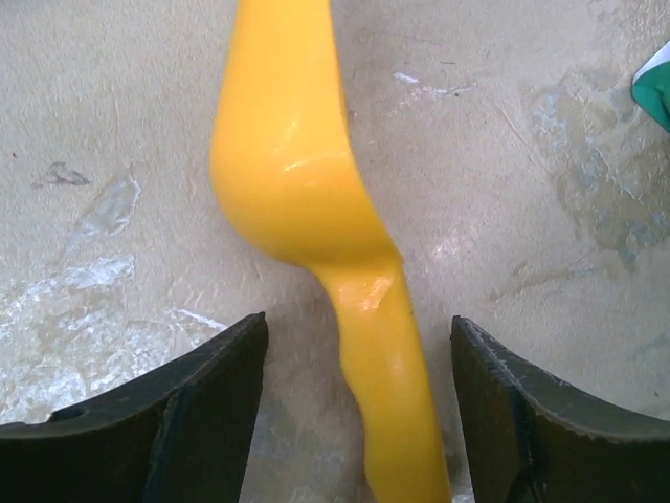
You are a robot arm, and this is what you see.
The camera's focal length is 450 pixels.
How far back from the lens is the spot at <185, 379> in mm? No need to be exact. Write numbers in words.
ninety-seven millimetres
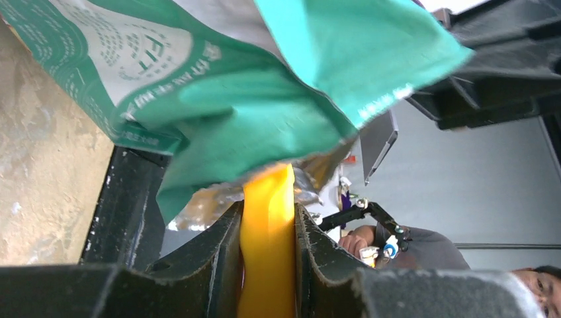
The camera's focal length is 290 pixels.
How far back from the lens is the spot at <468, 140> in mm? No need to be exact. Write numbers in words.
two thousand nine hundred thirty-three millimetres
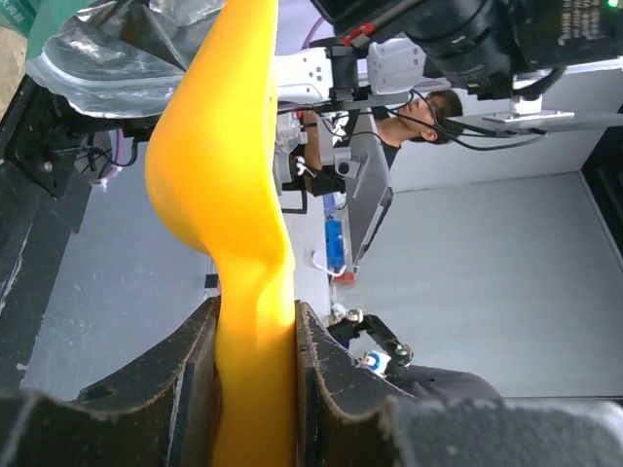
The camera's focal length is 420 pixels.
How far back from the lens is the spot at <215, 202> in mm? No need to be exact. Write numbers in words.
one hundred fifteen millimetres
